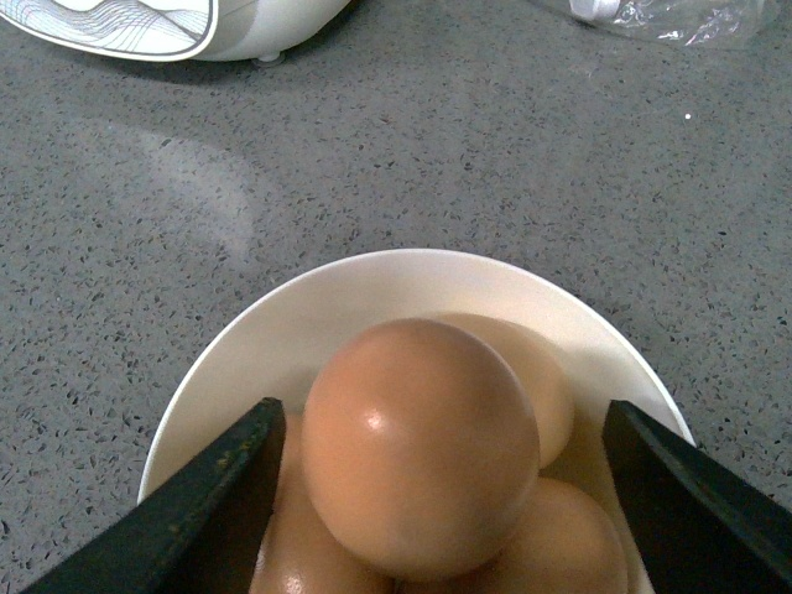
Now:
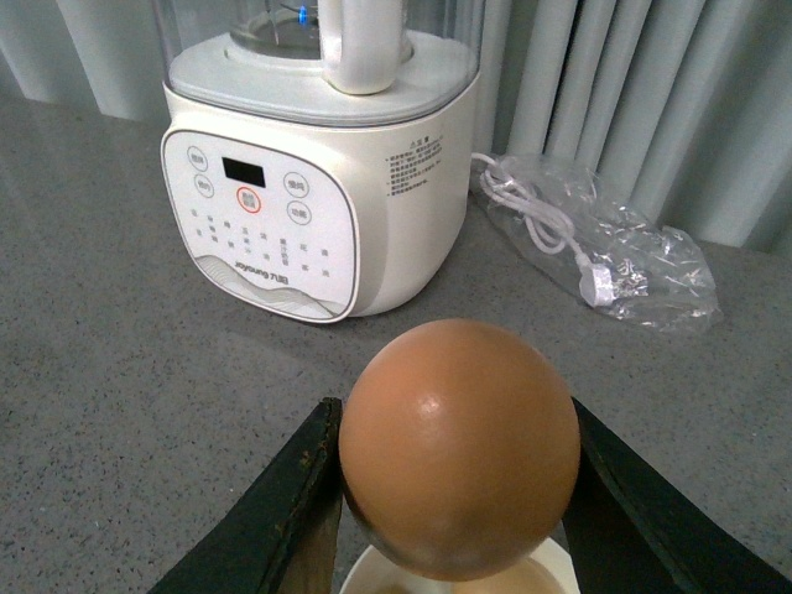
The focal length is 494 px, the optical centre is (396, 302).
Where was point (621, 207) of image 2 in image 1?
out of view
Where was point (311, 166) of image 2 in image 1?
out of view
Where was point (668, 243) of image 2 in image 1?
out of view
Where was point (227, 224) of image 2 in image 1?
out of view
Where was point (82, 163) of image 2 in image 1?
out of view
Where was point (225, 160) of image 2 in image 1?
out of view
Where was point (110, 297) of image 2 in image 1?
out of view
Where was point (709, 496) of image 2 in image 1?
[771, 235]
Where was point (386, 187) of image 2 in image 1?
out of view
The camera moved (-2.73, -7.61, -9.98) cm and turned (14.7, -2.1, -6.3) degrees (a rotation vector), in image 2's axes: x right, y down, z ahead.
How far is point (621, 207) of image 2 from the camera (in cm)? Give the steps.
Same point in image 1: out of view, so can't triangulate
Depth ≈ 44.1 cm
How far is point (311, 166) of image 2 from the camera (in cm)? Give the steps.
Same point in image 1: out of view, so can't triangulate
Depth ≈ 27.7 cm
